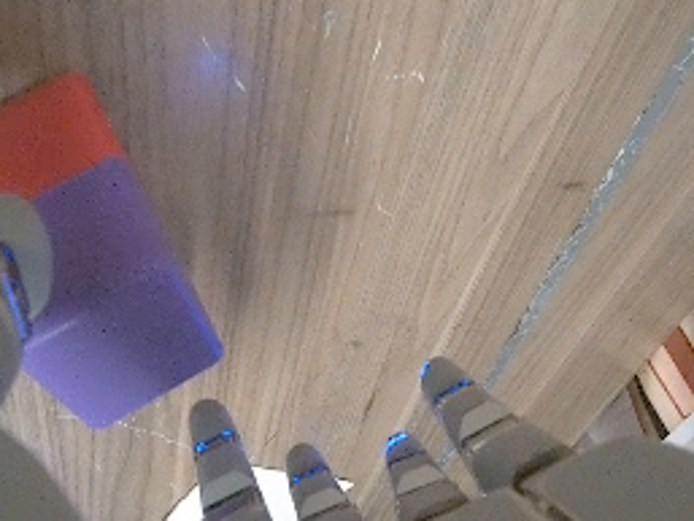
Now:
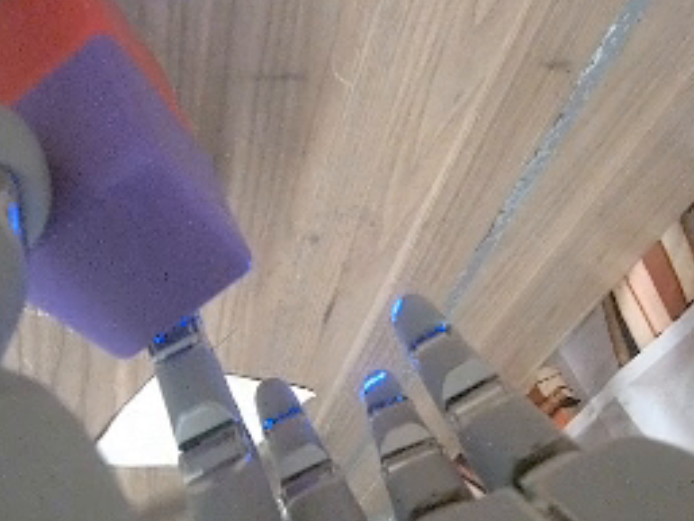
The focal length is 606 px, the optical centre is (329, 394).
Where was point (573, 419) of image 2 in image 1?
hidden
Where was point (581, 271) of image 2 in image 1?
[606, 358]
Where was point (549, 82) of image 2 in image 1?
[566, 200]
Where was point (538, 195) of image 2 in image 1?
[561, 294]
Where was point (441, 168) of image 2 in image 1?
[471, 277]
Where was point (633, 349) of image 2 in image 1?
[662, 431]
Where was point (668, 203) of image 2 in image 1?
[685, 291]
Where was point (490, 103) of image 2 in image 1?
[514, 220]
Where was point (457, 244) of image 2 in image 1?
[487, 341]
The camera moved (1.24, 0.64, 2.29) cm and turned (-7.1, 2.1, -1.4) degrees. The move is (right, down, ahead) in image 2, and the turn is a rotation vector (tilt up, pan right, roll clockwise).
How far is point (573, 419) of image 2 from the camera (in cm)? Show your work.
Match in image 1: hidden, so can't triangulate
Depth by eye: about 72.7 cm
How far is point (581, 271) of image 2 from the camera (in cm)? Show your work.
Match in image 1: (606, 358)
Lens distortion: small, but non-square pixels can throw off triangulation
Depth by eye: about 54.1 cm
